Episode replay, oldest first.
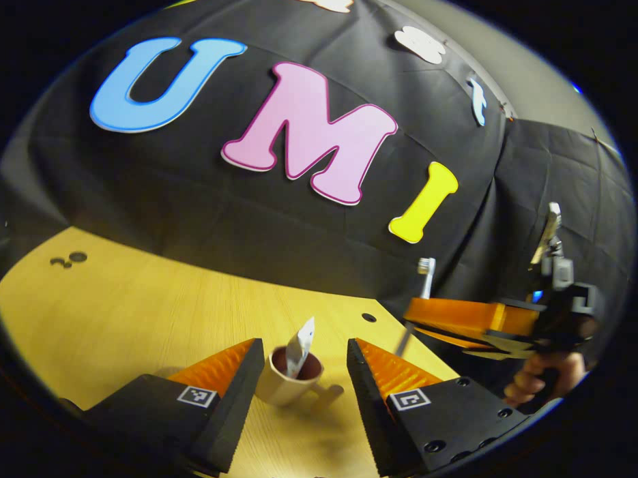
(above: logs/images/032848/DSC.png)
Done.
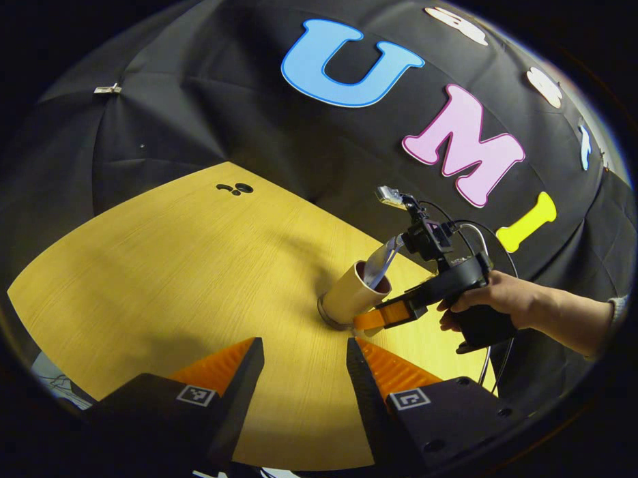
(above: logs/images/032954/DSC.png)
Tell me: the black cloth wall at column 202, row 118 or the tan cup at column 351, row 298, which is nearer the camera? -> tan cup
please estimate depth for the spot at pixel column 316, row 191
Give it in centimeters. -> 67.6
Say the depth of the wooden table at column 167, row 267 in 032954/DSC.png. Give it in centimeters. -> 25.5
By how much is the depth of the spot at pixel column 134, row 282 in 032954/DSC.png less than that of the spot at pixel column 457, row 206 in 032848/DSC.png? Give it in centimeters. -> 51.8
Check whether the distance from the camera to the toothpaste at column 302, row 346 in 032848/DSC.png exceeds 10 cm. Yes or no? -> Yes
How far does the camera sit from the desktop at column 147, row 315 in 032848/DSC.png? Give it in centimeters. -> 27.9
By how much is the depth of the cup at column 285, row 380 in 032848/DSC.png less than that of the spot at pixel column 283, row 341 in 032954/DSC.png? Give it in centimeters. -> 4.7
